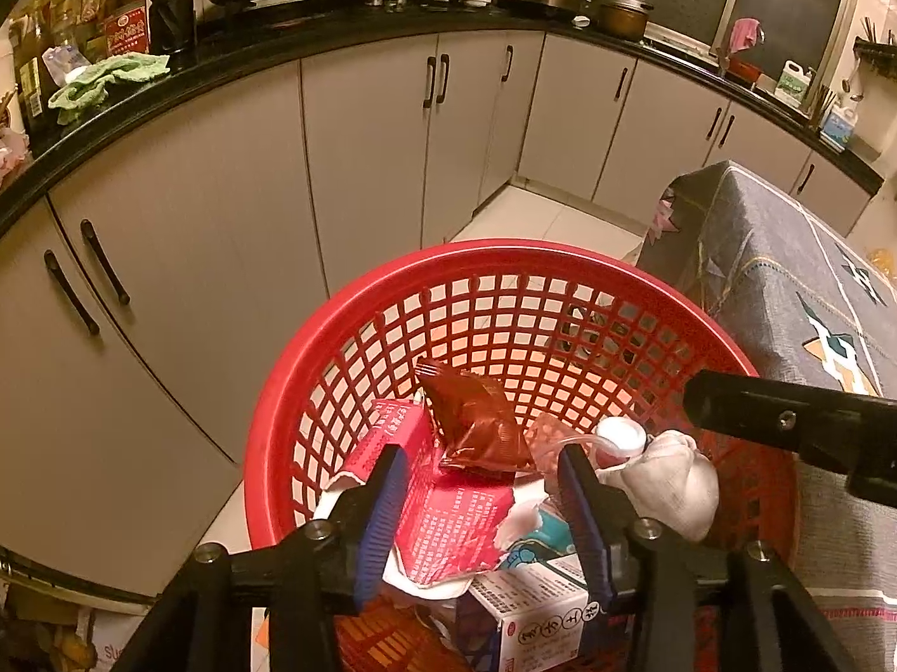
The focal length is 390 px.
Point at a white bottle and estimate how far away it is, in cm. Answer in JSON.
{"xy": [620, 440], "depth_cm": 19.5}
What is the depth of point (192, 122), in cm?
30.8
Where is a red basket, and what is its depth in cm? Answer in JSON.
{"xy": [296, 413], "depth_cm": 12.4}
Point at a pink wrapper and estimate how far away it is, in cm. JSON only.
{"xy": [449, 514], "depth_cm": 15.0}
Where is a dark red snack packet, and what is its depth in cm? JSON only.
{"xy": [471, 423], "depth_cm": 17.0}
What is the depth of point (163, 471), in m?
0.47
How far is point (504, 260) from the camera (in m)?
0.18
